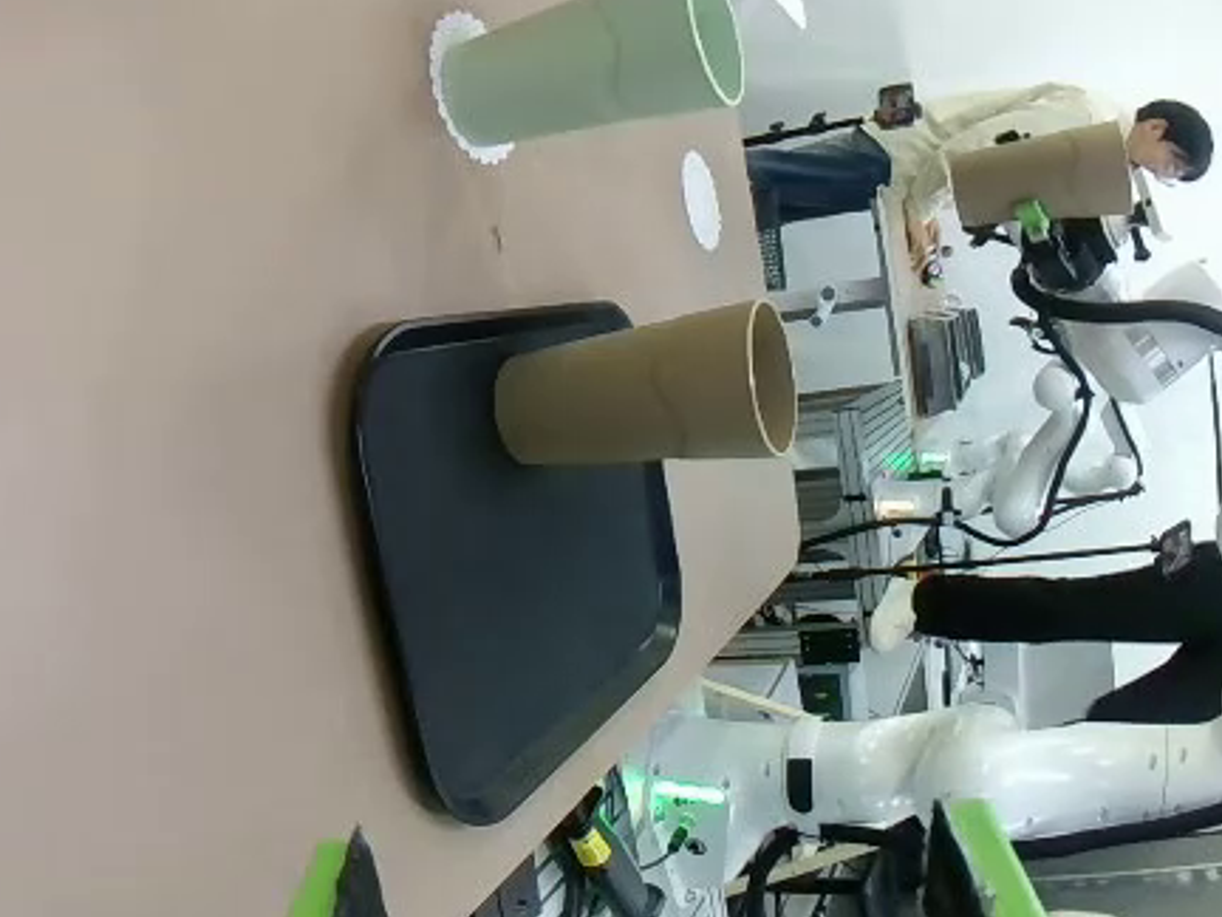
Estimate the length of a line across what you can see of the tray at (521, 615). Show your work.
Real size ≈ 26.5 cm
Edges: (479, 314), (558, 769)
Apparent size = √((558 − 479)² + (769 − 314)²) = 462 px
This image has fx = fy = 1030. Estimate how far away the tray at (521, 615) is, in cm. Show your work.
Depth = focal length × real size / apparent size = 1030 × 26.5 / 462 = 59.1 cm
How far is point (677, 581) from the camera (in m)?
0.778
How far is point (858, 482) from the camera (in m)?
2.537
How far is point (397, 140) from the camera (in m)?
0.510
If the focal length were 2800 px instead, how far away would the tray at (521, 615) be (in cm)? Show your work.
Depth = focal length × real size / apparent size = 2800 × 26.5 / 462 = 160.6 cm
